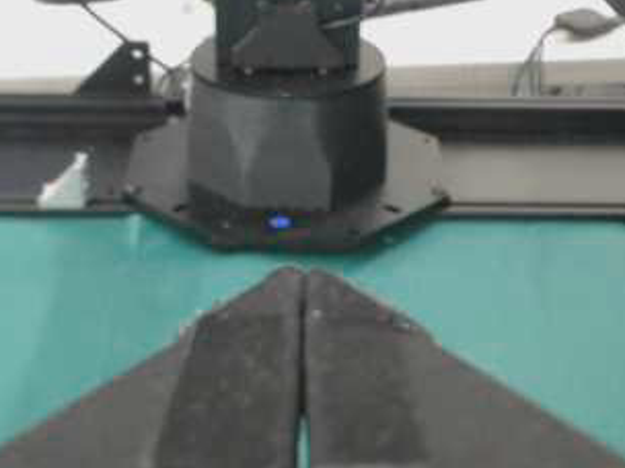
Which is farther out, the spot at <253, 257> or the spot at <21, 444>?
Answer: the spot at <253, 257>
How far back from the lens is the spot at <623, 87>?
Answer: 1.25 meters
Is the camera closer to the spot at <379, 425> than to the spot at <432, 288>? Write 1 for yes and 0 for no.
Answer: 1
